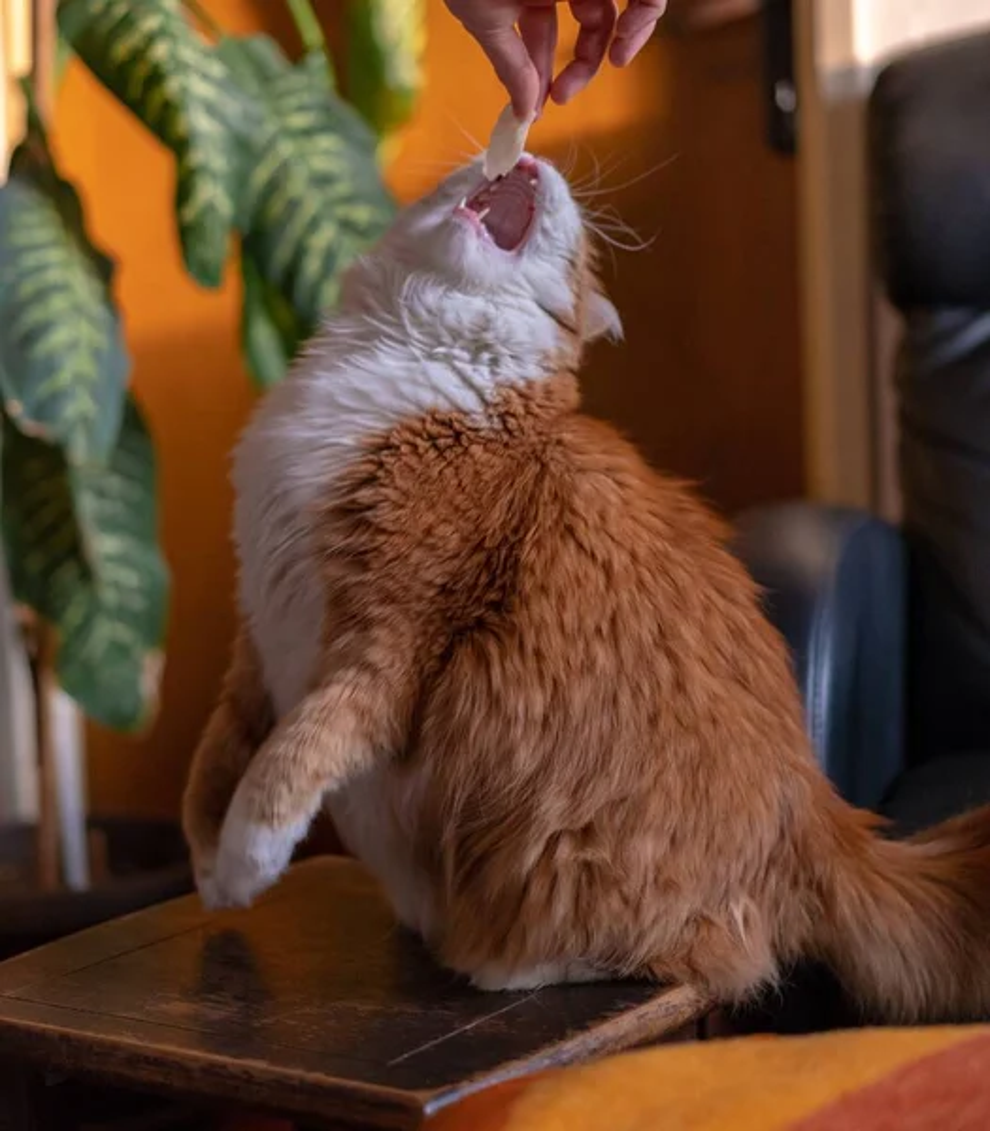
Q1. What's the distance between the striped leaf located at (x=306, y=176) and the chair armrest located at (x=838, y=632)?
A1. 0.50 m.

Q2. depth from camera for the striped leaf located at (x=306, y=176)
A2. 1.58 m.

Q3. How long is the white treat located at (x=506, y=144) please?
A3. 0.04 m.

